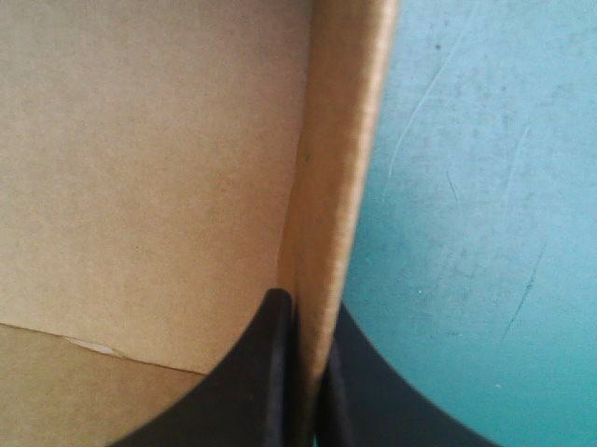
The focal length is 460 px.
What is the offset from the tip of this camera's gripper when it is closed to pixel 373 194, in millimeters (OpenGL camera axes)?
(31, 35, -73)

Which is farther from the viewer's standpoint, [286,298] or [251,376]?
[286,298]

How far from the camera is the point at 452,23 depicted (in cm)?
18.4

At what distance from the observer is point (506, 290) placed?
0.646 ft

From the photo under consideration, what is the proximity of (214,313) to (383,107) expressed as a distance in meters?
0.115

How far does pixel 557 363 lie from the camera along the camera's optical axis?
0.200 metres

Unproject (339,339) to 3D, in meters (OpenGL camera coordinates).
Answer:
(0.008, -0.028, -0.092)

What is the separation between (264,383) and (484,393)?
16.4 centimetres

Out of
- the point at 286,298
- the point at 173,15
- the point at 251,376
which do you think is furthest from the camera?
the point at 173,15

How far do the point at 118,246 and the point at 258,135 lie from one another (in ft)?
0.262

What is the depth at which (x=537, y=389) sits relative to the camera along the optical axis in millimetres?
202

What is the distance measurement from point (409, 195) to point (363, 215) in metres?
0.021

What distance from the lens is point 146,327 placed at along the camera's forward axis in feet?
0.688

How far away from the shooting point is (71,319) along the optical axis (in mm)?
215

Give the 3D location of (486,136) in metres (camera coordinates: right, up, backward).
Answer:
(0.077, 0.027, -0.189)

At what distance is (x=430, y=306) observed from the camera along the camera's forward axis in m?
0.201

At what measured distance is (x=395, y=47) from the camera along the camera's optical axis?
0.187 m

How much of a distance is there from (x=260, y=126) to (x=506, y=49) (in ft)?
0.334

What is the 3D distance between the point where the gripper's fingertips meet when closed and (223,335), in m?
0.094

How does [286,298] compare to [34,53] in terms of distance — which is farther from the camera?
[34,53]

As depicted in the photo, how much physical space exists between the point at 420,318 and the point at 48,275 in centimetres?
16.7

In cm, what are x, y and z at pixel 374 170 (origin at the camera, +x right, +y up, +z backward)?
(3.3, 1.3, -19.4)

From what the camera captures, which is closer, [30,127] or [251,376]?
[251,376]

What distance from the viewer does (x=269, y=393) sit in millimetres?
73

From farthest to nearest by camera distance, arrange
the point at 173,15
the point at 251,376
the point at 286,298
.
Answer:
the point at 173,15, the point at 286,298, the point at 251,376

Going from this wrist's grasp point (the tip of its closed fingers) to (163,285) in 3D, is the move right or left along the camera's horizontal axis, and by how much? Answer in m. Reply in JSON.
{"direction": "left", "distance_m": 0.061}

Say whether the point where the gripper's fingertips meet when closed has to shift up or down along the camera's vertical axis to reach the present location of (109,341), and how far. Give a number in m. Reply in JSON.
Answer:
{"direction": "down", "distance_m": 0.032}
